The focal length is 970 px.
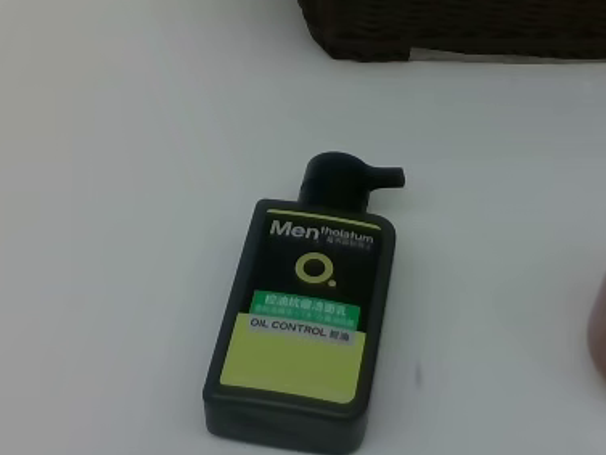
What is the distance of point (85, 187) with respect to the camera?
0.475 metres

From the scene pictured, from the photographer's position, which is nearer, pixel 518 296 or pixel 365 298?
pixel 365 298

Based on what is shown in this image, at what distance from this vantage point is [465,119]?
50.8 cm

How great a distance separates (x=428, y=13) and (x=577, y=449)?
0.234 m

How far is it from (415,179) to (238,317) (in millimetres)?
139

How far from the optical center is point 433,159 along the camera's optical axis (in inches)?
19.31

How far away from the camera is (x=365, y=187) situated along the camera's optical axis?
0.449 metres

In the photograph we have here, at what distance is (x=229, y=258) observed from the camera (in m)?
0.450

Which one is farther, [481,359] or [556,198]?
[556,198]

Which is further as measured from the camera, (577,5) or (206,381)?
(577,5)

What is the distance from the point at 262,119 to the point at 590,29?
0.179m

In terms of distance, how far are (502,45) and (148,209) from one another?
0.209m

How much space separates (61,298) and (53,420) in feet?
0.197

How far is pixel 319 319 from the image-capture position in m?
0.386

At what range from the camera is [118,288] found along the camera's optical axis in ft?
1.440

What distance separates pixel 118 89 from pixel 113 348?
15.7 centimetres

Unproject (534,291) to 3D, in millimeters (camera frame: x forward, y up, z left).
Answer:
(440, -29, -106)

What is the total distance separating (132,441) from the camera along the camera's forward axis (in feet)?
1.288

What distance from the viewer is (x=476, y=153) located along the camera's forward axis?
1.618ft

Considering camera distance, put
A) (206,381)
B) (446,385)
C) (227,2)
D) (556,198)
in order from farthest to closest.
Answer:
(227,2) > (556,198) > (446,385) > (206,381)

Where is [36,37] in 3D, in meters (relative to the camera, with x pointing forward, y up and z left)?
(0.539, 0.101, 0.142)

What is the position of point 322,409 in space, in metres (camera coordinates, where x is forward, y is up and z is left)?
(0.362, -0.068, -0.007)

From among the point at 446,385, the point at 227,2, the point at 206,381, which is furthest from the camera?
the point at 227,2
